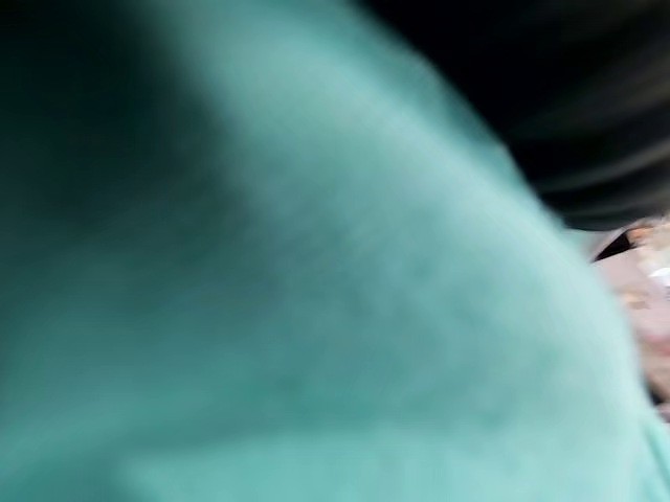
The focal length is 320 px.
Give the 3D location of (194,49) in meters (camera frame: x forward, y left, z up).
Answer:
(0.054, 0.026, 0.036)

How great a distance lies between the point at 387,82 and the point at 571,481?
0.111 meters

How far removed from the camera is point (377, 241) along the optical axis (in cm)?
6.2

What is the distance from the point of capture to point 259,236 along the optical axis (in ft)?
0.181

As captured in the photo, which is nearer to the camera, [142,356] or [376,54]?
[142,356]

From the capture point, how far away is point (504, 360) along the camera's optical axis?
0.288 feet

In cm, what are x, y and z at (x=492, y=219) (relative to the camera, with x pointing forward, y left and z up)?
(7.9, -3.7, 1.0)

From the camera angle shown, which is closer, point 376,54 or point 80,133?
point 80,133

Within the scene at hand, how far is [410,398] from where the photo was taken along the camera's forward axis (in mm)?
58

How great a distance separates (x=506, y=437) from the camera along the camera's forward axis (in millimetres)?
81

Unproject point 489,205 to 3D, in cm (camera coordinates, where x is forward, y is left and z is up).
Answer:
(7.8, -3.6, 1.4)

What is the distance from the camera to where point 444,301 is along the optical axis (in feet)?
0.212

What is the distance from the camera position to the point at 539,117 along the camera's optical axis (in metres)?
0.072

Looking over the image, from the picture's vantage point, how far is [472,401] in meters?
0.064

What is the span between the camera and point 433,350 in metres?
0.062

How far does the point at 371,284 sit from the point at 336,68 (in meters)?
0.045

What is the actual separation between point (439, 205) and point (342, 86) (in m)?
0.031

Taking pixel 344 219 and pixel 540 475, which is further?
pixel 540 475

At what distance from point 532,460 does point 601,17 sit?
0.320 ft

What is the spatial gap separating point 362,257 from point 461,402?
0.034 meters
